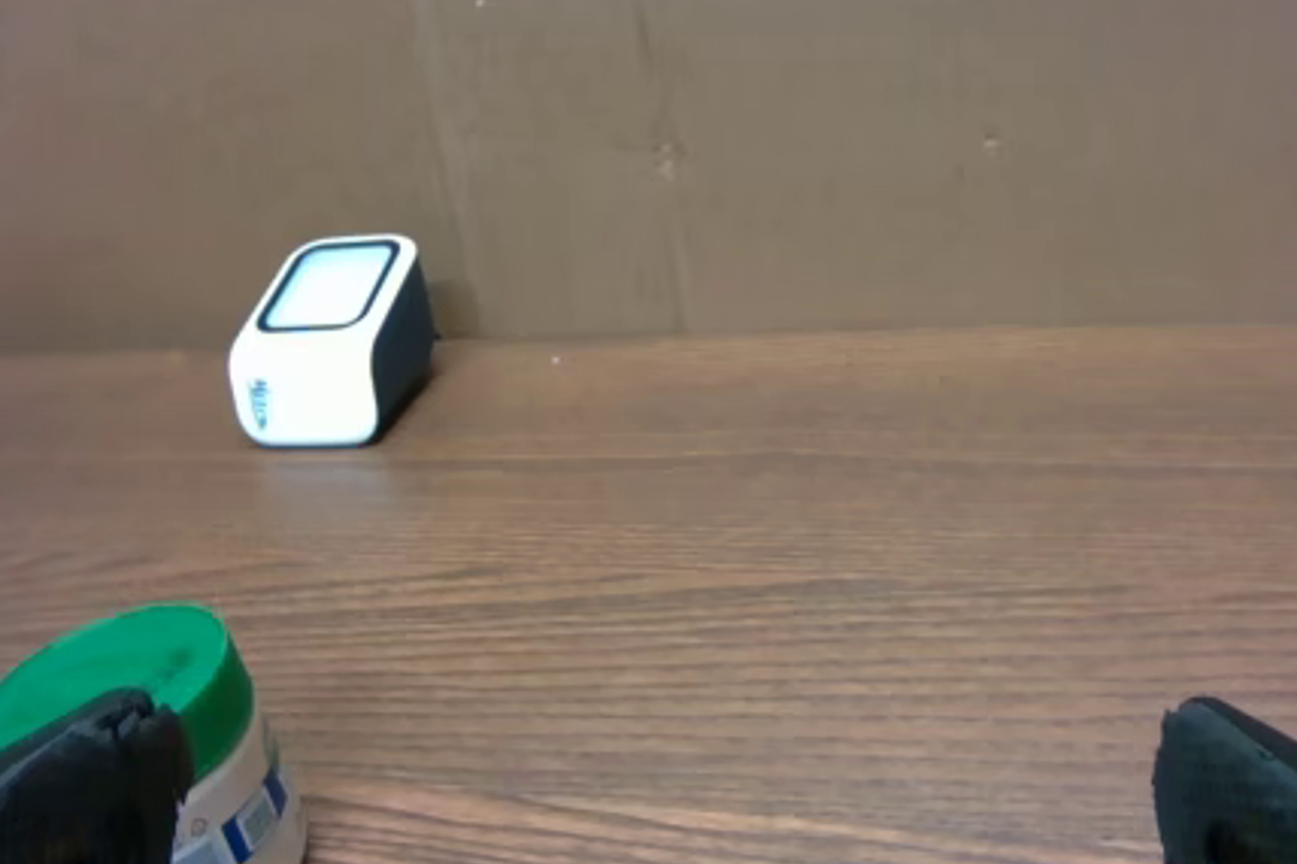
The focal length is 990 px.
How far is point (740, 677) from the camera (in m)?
0.361
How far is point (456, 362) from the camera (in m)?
0.664
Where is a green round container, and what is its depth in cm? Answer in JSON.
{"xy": [162, 647], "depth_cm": 27.7}
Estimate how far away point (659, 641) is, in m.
0.384
